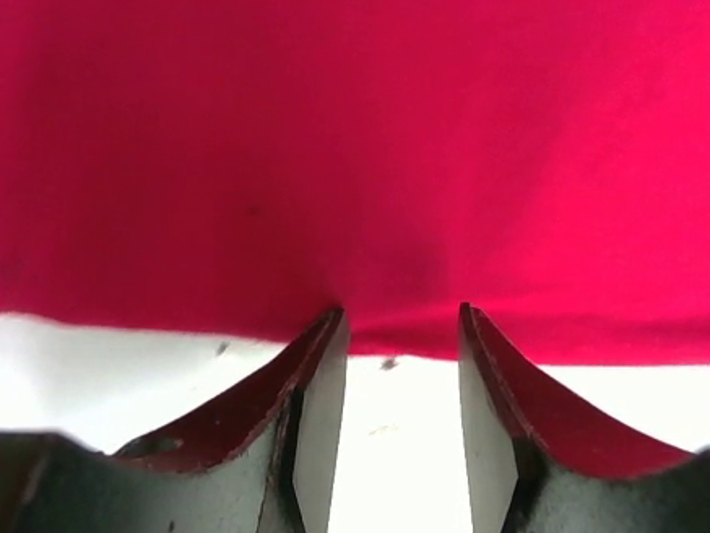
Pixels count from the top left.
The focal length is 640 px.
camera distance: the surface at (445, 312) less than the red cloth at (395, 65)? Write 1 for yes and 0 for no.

0

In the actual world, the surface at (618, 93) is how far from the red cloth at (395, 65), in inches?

2.2 in or so.

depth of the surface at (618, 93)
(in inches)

Depth: 5.7 in.

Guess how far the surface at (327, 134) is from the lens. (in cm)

That's 13.1 cm.

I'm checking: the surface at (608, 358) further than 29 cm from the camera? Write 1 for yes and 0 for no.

0

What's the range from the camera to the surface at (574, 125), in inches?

Depth: 5.8 in.

